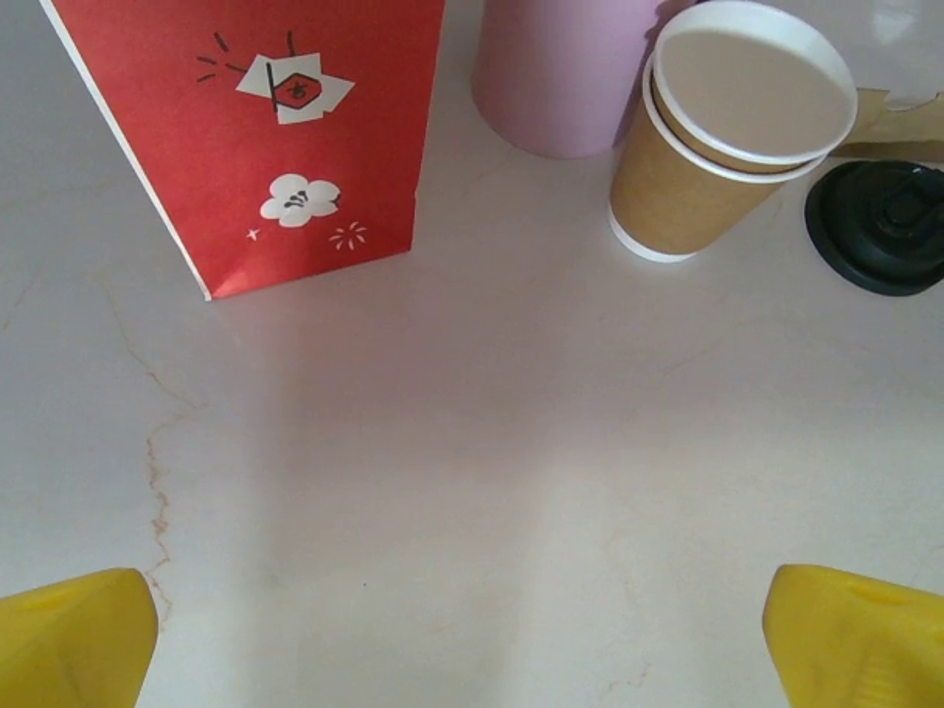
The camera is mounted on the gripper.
[request] In gripper-forward terms, how far away is the red paper bag at x=266, y=120 from the tips in cm? Reply in plain English.
[reply] That'd be 16.1 centimeters.
[request] left/right + up/down from the gripper's centerline to the lidless tan paper cup at x=755, y=92
Give it in cm. Reply in plain English.
[reply] The offset is 12.7 centimeters to the right and 6.8 centimeters up.
[request] Right or left: which way to slide the gripper toward the red paper bag at x=266, y=120? Reply in plain English.
[reply] Easy: left.
[request] In the image from the wrist camera, what shift lines the gripper up on the black lid at x=873, y=210 in cm? Reply in plain English.
[reply] About 23.9 centimeters to the right and 0.6 centimeters up.
[request] Along the approach direction, how far is the lidless tan paper cup at x=755, y=92 past the fingertips in cm? Reply in plain English.
[reply] It's 21.4 centimeters.
